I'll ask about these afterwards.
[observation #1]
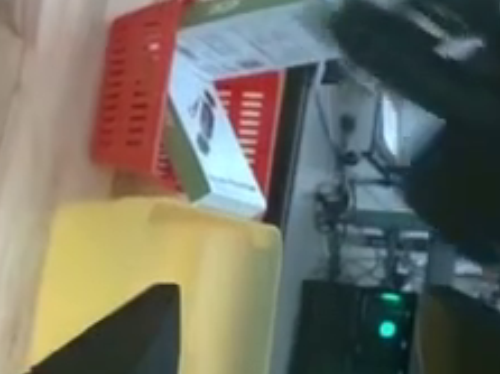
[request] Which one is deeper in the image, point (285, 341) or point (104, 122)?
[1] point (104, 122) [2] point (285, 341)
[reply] 2
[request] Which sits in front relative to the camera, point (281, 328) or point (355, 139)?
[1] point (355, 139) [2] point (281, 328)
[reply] 2
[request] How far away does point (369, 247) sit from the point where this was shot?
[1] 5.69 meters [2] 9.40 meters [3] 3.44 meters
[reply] 3
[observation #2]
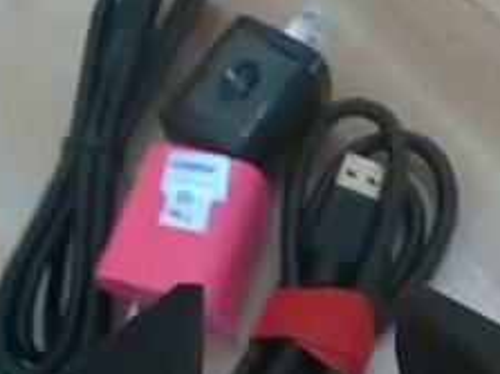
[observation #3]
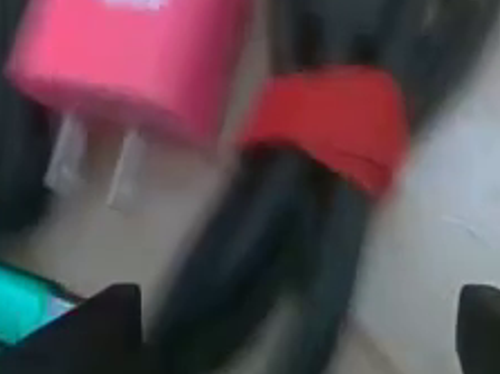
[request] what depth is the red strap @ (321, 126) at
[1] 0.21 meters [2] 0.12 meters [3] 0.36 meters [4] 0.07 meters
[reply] 2
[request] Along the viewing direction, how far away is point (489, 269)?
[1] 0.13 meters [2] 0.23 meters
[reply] 1
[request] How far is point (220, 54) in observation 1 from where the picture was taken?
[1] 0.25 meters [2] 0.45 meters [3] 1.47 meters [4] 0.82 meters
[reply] 2
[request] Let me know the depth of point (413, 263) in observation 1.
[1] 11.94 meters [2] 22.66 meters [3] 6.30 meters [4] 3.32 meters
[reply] 4
